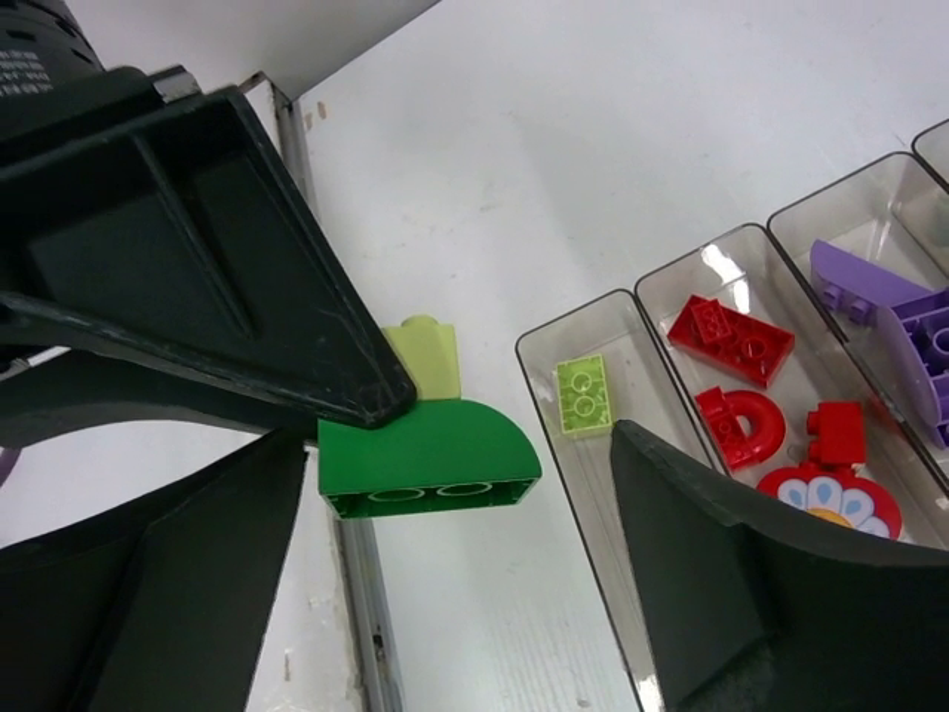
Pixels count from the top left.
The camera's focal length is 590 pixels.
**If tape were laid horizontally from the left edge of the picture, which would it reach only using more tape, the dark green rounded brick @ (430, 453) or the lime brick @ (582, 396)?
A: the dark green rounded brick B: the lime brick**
B

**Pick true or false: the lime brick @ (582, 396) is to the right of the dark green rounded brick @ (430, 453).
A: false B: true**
B

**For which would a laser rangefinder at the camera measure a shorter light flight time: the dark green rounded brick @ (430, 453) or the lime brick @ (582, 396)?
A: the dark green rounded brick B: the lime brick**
A

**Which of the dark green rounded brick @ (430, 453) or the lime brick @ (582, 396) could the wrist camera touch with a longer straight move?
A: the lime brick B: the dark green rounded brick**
A

